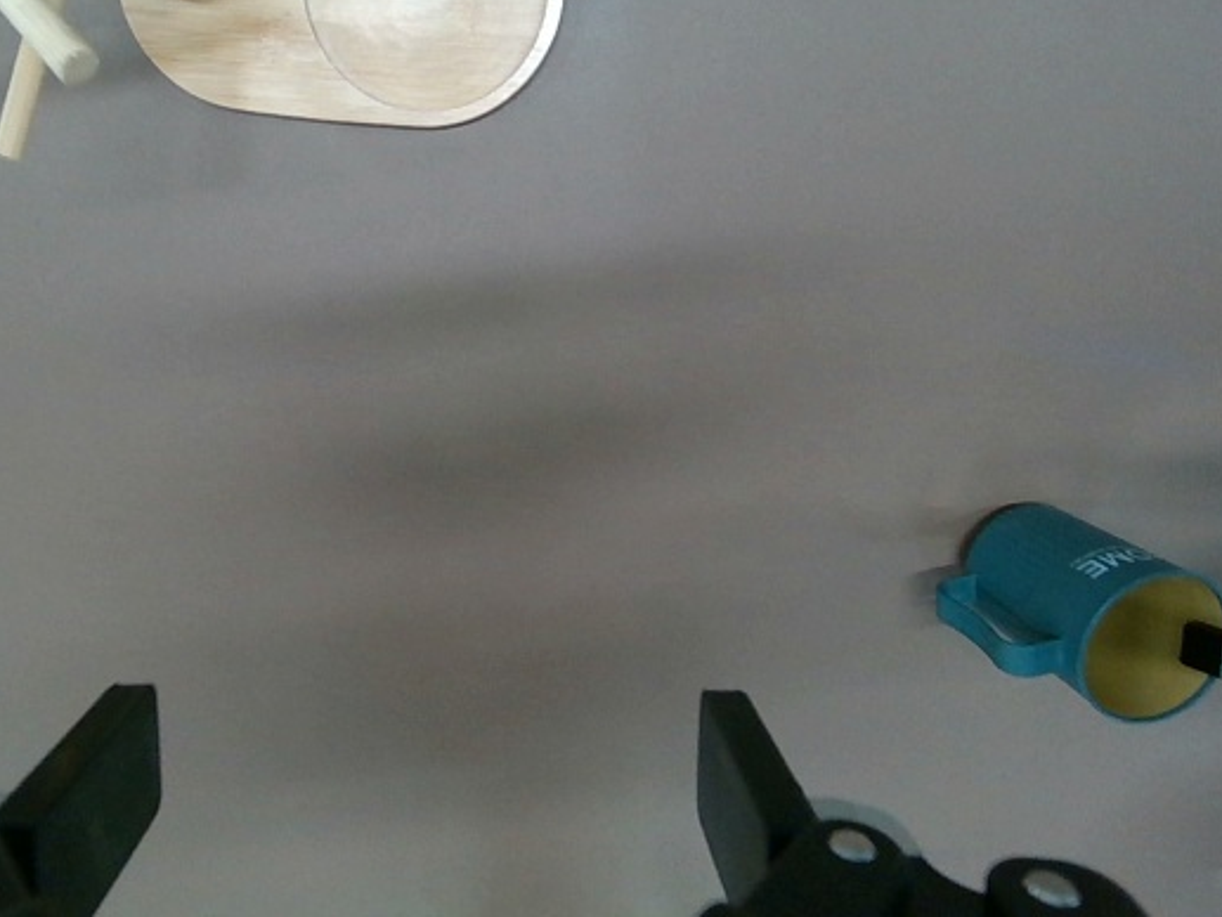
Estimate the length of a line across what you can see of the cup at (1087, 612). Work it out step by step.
Real span ≈ 7.8 cm
Edges: (1058, 676), (1122, 538)
Apparent span = sqrt((1122 - 1058)^2 + (676 - 538)^2) = 152 px
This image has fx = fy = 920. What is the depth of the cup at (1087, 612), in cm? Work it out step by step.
Distance = focal length * real span / apparent span = 920 * 7.8 / 152 = 47.2 cm
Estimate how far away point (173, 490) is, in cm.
51.8
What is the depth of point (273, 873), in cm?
58.2
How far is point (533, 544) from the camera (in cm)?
52.6
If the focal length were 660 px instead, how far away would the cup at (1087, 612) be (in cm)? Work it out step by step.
Distance = focal length * real span / apparent span = 660 * 7.8 / 152 = 33.9 cm
